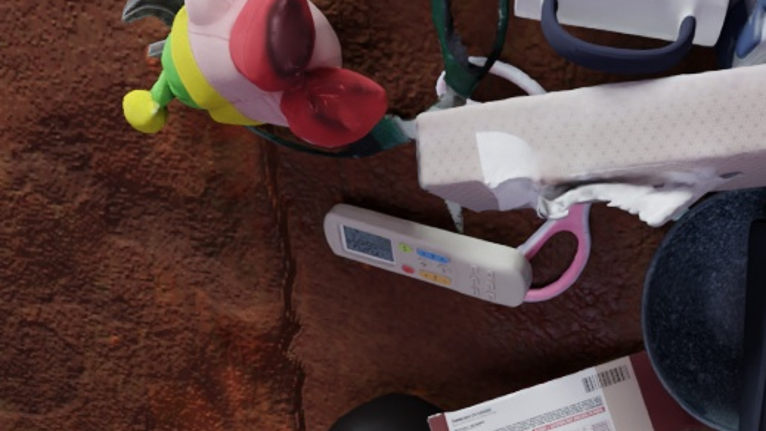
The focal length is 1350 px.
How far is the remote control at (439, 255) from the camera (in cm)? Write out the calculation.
Edges: (322, 228), (531, 283)
Real size across the line of sight ~ 12.4 cm
Size in pixels = sqrt((531 - 322)**2 + (283 - 228)**2) = 216 px
Distance from the camera = focal length * real size / size in pixels = 1350 * 12.4 / 216 = 77.5 cm
